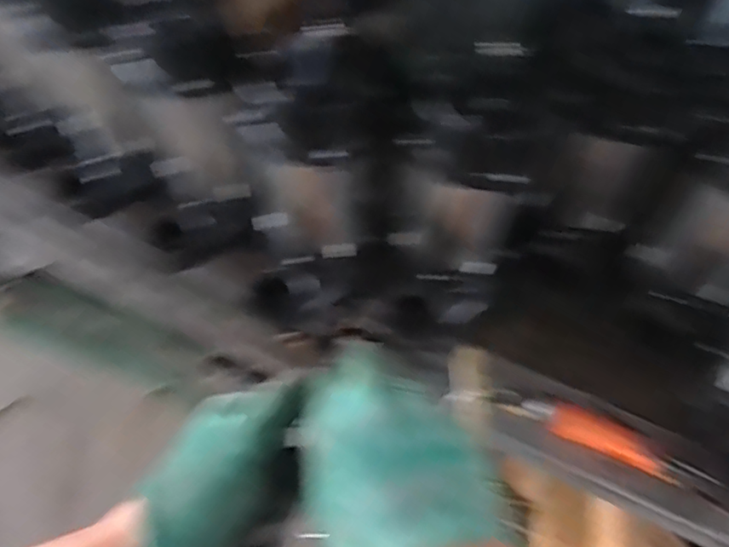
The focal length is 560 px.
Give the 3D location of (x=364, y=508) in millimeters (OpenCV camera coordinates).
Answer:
(1, 112, 277)

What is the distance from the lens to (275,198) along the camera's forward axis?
669 mm

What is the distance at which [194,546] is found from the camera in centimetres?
30.8

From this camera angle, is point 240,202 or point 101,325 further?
point 101,325

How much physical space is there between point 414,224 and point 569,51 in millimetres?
251

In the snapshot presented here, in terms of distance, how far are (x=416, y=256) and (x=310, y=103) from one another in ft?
0.782

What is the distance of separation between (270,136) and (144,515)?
391 millimetres

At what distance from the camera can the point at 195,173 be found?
2.474 ft

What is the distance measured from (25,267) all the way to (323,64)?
1.444m

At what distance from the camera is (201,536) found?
309mm

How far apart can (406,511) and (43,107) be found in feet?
2.867

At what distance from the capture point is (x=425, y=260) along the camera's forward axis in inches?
26.91

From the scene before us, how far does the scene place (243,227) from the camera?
752mm

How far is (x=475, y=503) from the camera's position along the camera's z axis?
0.267 meters

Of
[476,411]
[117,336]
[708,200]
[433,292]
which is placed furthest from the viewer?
[117,336]

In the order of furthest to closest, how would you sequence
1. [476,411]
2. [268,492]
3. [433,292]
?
1. [433,292]
2. [476,411]
3. [268,492]

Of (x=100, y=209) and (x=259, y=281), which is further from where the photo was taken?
(x=100, y=209)

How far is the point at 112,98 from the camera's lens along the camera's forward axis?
2.477 feet

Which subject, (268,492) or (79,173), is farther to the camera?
(79,173)

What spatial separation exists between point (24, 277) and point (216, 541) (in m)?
1.718

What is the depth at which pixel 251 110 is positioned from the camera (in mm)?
545

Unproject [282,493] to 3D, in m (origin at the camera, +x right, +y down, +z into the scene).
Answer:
(-0.046, 0.125, 0.330)

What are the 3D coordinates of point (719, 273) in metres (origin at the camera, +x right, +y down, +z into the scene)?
(0.404, -0.001, 0.616)
